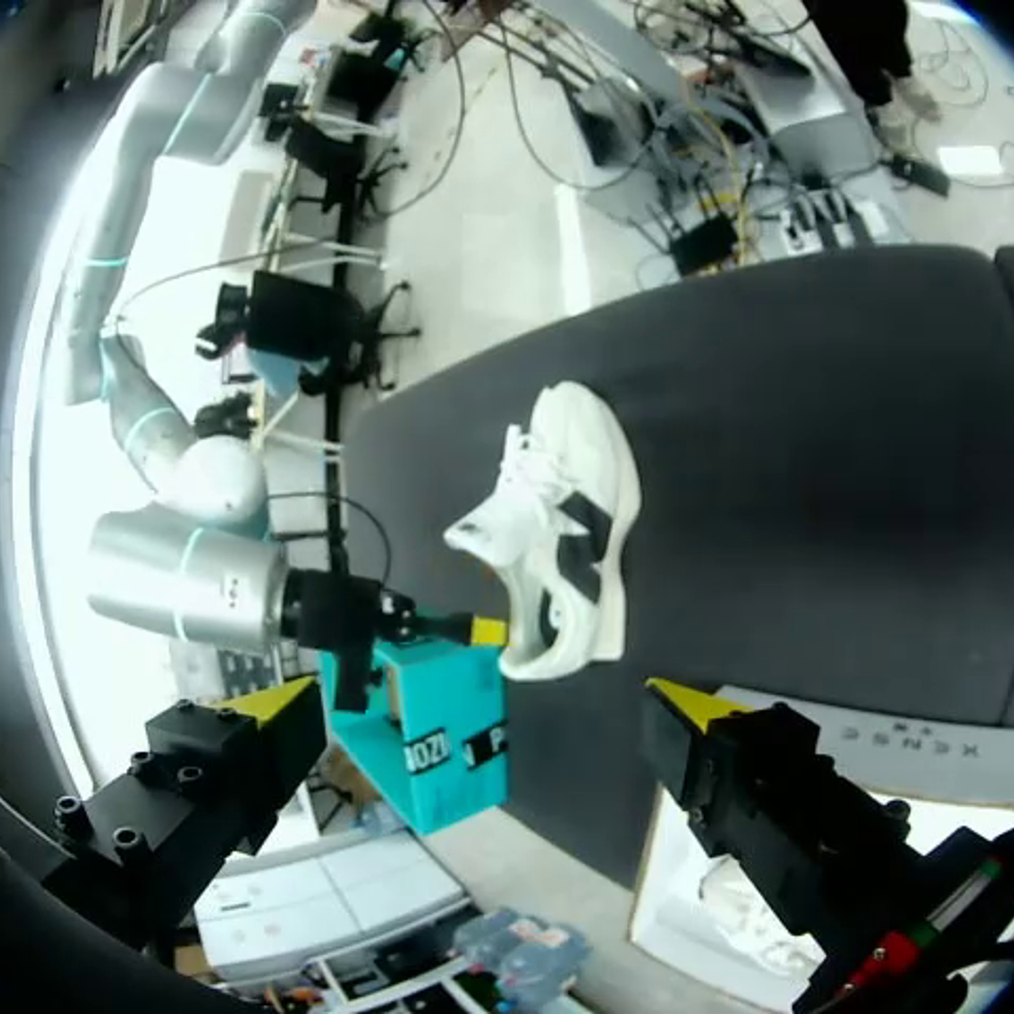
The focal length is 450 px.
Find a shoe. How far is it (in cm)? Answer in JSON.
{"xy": [569, 529], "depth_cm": 40.0}
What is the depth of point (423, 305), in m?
2.218
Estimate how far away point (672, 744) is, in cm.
9.0
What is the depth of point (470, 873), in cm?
228.3
